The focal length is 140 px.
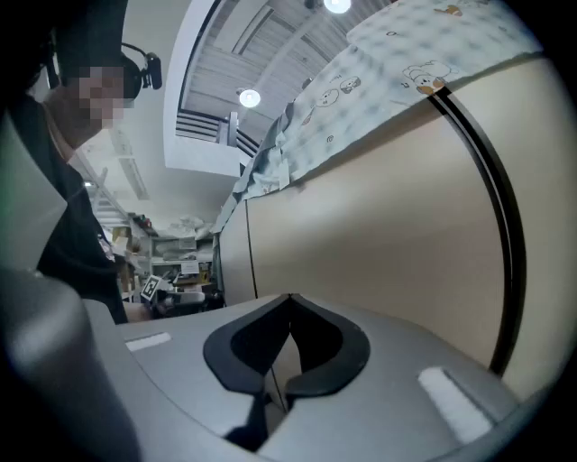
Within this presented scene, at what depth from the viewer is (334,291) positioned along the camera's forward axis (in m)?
0.32

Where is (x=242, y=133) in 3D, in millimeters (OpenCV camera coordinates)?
(-946, -1880, 2323)

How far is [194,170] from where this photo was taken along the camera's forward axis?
60.55 inches

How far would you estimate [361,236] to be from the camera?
0.893 feet

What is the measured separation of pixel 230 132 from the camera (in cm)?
216.2

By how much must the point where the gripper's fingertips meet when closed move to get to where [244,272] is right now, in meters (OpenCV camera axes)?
(-0.272, 0.227, 0.698)

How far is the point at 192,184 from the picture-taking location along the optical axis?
1721 millimetres

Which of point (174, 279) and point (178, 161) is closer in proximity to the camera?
point (178, 161)

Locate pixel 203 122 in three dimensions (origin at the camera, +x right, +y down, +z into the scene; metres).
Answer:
(-1.578, -1.941, 1.871)

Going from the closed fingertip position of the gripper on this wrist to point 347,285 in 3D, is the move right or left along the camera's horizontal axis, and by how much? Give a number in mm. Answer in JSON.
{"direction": "right", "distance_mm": 144}

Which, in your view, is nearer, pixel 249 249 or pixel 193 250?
pixel 249 249

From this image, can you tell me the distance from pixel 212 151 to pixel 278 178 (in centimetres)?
197.2

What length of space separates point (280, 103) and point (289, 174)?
14.023 feet

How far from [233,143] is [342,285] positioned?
274.2cm

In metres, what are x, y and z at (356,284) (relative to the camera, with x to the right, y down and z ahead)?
(0.151, 0.127, 0.276)

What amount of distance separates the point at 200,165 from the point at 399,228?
218.7cm

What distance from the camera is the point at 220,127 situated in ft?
6.86

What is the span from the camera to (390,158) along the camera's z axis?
0.701 feet

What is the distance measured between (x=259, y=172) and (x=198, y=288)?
2.18 metres

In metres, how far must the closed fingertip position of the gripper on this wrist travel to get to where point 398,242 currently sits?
0.23

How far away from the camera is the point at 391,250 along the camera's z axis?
221 millimetres

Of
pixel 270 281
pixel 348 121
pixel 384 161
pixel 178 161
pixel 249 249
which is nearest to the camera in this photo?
pixel 384 161

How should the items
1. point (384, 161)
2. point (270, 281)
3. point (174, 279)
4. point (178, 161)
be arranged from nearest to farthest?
point (384, 161)
point (270, 281)
point (178, 161)
point (174, 279)

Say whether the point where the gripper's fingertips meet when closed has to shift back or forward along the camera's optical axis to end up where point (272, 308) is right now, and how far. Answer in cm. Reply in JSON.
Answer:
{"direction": "back", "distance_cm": 2.4}

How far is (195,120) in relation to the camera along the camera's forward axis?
1.77 metres

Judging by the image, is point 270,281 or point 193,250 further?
point 193,250

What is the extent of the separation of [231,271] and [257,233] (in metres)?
0.58
